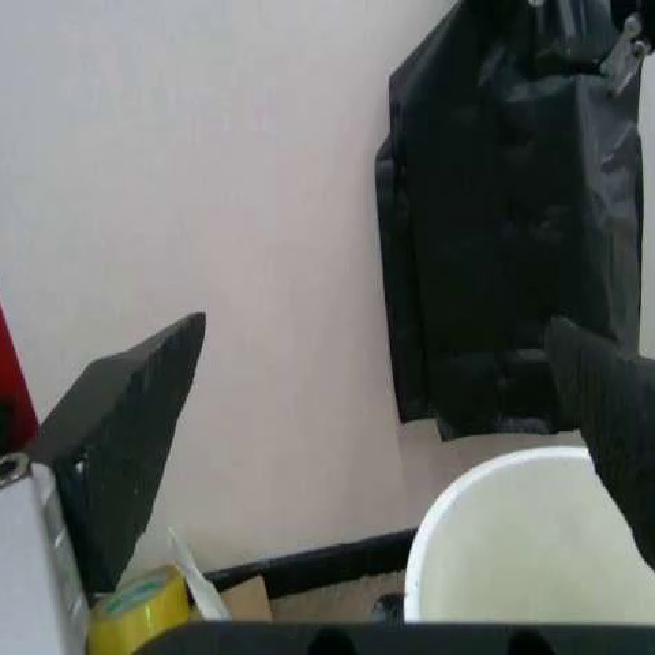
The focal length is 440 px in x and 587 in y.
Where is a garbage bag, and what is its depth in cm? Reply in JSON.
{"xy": [509, 163], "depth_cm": 45.2}
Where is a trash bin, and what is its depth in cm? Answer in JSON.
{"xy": [524, 542], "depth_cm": 39.0}
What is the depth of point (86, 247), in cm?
49.8
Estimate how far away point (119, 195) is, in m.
0.486
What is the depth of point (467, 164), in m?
0.461
